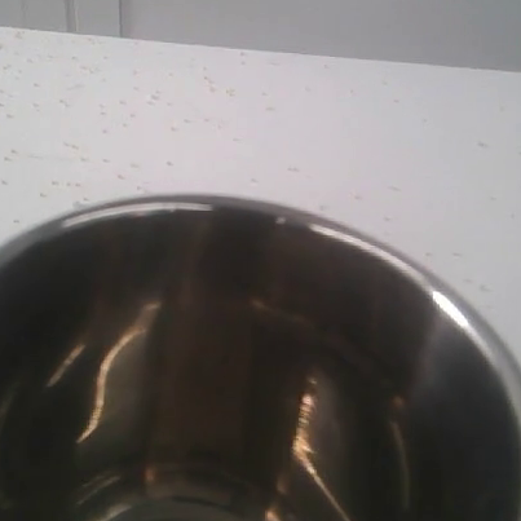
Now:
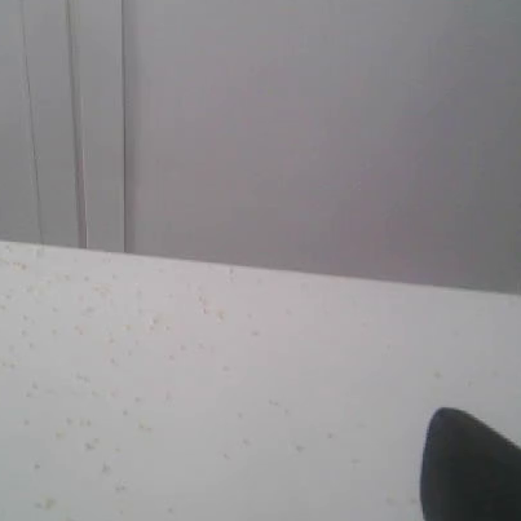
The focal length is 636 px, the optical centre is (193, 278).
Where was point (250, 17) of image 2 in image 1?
out of view
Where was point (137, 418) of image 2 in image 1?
[134, 181]
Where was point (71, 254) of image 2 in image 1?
[56, 36]
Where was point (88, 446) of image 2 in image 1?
[77, 206]
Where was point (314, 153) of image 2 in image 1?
out of view
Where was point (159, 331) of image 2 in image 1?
[159, 106]
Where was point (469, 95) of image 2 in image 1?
out of view
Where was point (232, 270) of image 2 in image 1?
[242, 54]
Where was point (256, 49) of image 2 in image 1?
out of view
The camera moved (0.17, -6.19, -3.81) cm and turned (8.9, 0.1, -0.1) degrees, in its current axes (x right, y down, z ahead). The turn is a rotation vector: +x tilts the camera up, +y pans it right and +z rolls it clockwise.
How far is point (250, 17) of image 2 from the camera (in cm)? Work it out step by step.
Match in image 1: out of view, so can't triangulate
Depth by eye ≈ 73.9 cm
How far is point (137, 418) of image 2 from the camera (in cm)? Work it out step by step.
Match in image 1: (134, 181)
Lens distortion: small
Corrected for the turn = (134, 181) rotated by (-8.9, -0.1, 0.1) degrees = (134, 280)
Shift in y = 280 - 418 = -138 px
Pixels from centre = 280 - 278 = 2 px
Depth = (focal length · move down - pixels from centre · move ahead) / shift = (636 · (-6.19) - 2 · (-3.81)) / (-138) = (-3936.84 - (-7.62)) / (-138) = -3929.22 / (-138) = 28.5 cm
